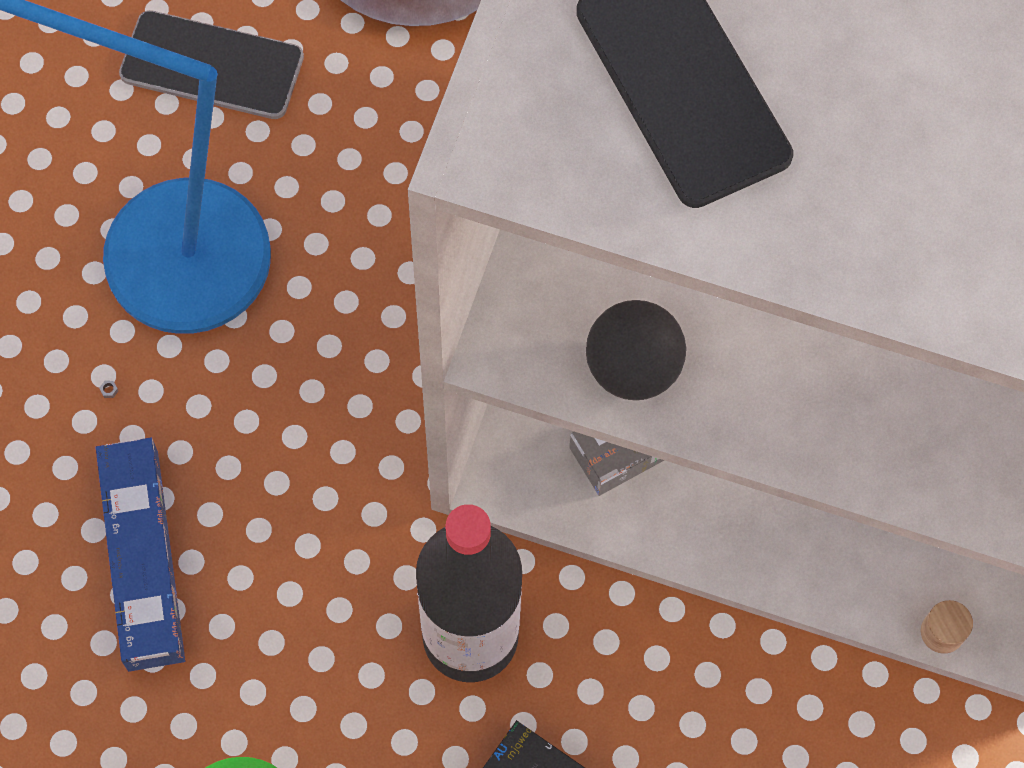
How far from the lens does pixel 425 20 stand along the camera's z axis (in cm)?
192.5

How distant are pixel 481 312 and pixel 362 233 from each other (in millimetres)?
380

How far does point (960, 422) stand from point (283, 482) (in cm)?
57.6

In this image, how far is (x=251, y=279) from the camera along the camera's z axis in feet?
6.029

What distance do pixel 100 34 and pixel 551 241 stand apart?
442 millimetres

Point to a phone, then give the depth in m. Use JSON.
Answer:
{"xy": [235, 55], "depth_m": 1.921}

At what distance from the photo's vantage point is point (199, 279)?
6.028 ft

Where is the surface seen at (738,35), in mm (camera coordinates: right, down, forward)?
(129, -199, 1263)

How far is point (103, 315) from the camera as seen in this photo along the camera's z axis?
1.844m

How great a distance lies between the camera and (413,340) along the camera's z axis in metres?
1.840

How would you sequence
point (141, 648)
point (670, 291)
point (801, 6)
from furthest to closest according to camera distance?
point (141, 648) → point (670, 291) → point (801, 6)

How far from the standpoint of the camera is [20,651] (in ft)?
5.723

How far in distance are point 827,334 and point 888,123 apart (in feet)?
0.960

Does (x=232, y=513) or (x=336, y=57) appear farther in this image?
(x=336, y=57)

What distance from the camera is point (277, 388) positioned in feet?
5.983

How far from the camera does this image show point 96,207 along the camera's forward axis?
73.96 inches

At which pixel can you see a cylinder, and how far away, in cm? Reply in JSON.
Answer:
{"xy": [946, 626], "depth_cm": 171.1}

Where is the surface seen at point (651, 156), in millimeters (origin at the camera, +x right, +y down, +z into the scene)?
(78, -127, 1235)

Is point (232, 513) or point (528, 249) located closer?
point (528, 249)
